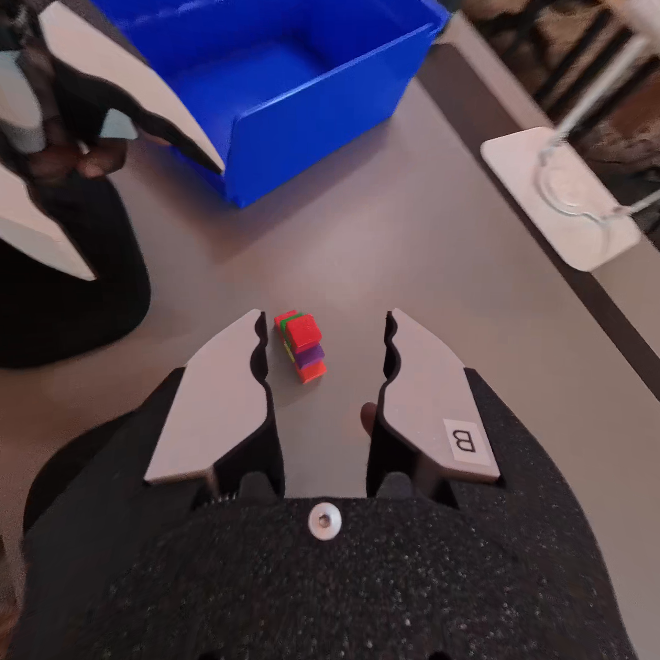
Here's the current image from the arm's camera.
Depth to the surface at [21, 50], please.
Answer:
13.4 cm
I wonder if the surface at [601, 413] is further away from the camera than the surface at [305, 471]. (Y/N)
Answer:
Y
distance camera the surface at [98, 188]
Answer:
24.5 cm
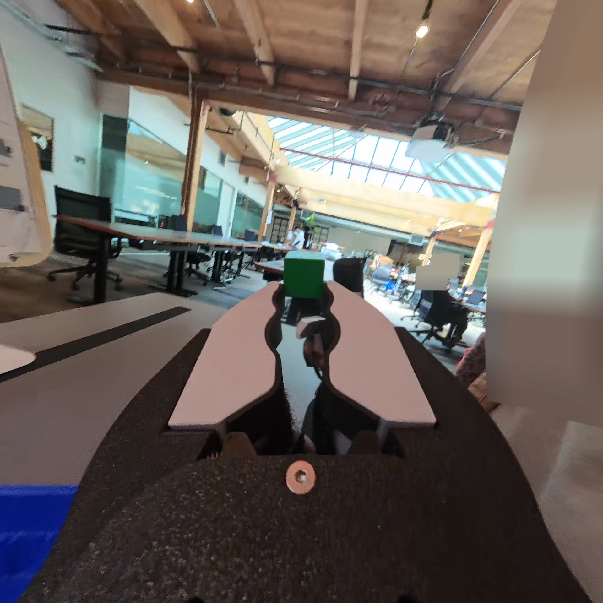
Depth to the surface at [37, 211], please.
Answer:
41.5 cm
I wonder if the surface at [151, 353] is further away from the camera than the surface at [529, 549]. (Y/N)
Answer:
Y
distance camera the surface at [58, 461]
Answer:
26.3 cm
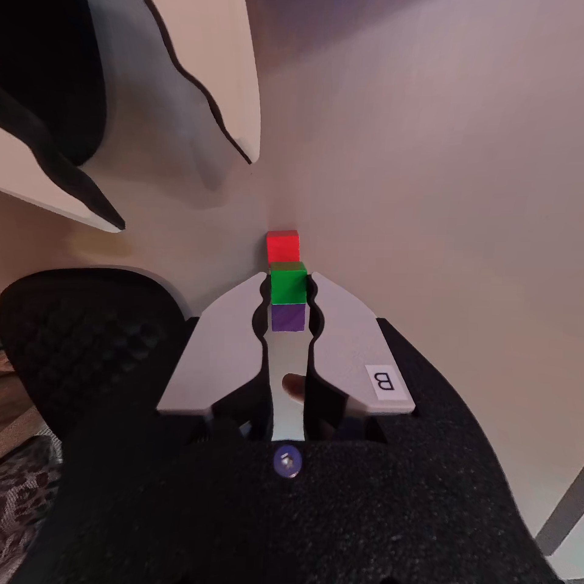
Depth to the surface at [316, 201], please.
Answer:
15.9 cm
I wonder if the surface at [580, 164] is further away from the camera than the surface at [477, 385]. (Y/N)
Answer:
N
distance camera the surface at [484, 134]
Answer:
14.7 cm
